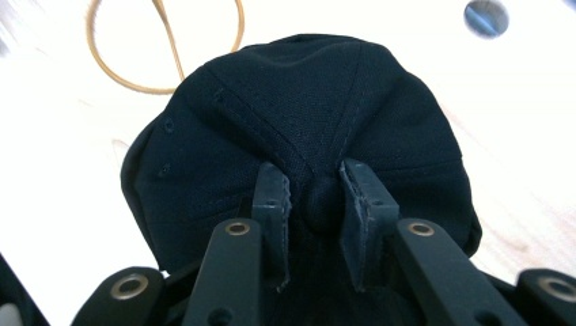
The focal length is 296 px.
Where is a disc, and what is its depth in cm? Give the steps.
Location: (487, 18)
Endpoints: (465, 19), (508, 19)
Size in pixels = 508 - 465 = 43 px
Actual size ~ 4.8 cm
Distance from the camera = focal length * actual size / size in pixels = 296 * 4.8 / 43 = 33.0 cm
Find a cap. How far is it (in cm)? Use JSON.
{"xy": [306, 114], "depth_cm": 10.7}
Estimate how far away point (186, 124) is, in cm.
12.4
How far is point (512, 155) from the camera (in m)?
0.289
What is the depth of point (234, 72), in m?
0.118
